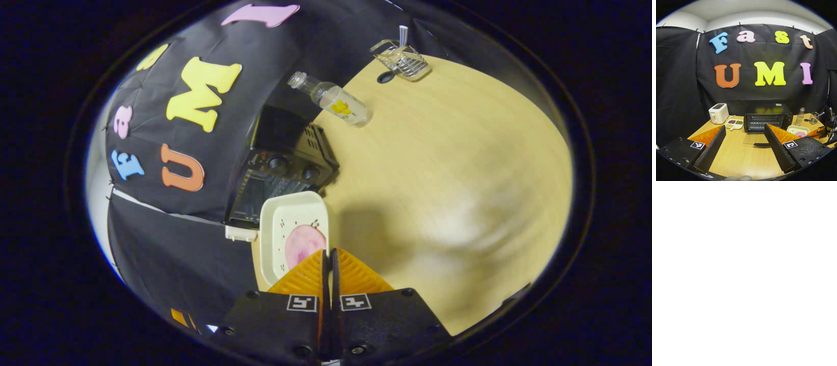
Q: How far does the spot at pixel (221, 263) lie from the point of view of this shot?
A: About 69.3 centimetres from the camera.
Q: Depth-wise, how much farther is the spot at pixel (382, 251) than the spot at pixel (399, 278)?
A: Just about 4.2 centimetres.
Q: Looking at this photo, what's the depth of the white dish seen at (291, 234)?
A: Depth: 20.3 centimetres.
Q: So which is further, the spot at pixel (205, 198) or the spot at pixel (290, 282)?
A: The spot at pixel (205, 198) is further away.
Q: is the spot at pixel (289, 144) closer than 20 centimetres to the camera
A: No.
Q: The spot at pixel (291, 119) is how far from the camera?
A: The depth is 39.0 centimetres.
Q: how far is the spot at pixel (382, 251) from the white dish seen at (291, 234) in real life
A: It comes to 14.3 centimetres.
